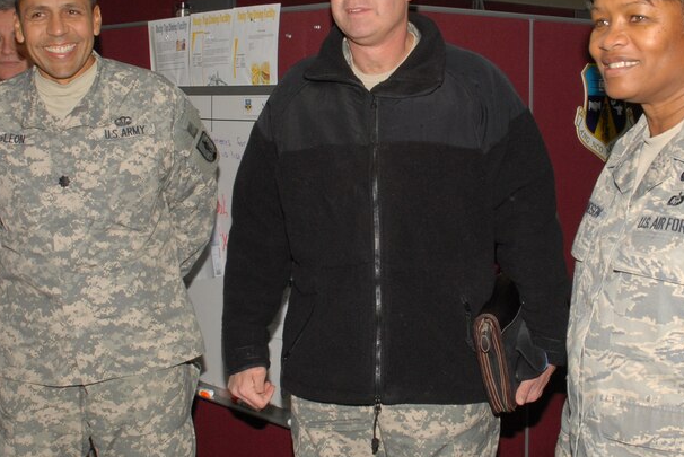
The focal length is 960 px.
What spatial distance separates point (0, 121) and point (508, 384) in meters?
1.33

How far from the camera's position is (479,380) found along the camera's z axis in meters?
1.94

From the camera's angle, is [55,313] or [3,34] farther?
[3,34]

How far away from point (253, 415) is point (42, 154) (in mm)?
1034

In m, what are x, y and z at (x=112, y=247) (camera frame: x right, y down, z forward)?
(-0.53, 0.04, 2.21)

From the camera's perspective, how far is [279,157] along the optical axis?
201 cm

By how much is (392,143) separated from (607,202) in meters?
0.47

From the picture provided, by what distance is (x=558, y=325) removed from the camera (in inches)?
77.6

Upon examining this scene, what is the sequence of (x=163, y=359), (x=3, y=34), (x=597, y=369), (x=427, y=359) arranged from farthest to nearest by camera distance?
1. (x=3, y=34)
2. (x=163, y=359)
3. (x=427, y=359)
4. (x=597, y=369)

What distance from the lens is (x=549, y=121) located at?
2.88 m

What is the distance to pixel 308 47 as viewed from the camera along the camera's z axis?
253 cm

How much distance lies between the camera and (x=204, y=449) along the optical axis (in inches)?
119

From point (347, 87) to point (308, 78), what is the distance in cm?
8

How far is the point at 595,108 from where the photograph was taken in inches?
117

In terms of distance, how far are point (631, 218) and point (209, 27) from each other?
1668 millimetres

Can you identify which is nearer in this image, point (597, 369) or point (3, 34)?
point (597, 369)

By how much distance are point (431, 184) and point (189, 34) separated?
131 centimetres

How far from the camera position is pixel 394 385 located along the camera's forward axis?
191 centimetres

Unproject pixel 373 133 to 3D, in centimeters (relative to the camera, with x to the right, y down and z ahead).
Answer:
(6, -19, 191)

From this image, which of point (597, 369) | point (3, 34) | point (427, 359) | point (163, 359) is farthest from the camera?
point (3, 34)

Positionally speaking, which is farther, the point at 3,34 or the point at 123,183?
the point at 3,34

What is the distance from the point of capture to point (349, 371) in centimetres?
192

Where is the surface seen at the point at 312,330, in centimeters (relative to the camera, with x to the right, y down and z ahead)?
(-6, 21, 195)
